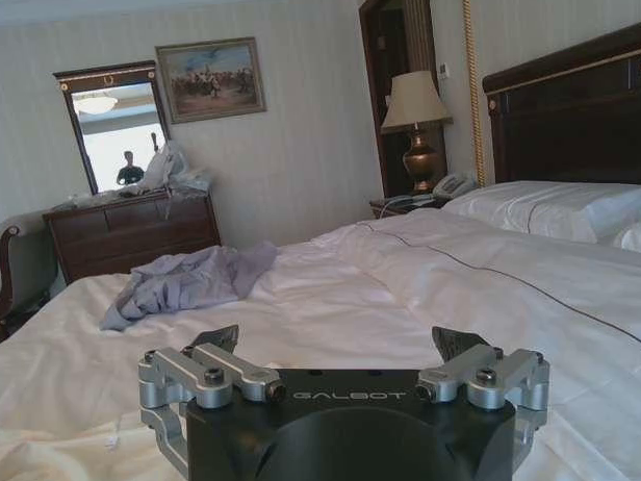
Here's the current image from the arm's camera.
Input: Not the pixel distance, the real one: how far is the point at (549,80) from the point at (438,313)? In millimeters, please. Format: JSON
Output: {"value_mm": 1407}
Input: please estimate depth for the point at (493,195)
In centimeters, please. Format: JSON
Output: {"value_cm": 170.7}
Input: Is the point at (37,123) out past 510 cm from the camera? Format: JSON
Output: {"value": false}
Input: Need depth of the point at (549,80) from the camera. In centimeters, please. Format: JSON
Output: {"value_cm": 168.0}
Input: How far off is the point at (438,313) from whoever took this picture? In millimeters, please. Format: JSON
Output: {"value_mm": 778}
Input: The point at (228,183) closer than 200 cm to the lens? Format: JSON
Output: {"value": false}
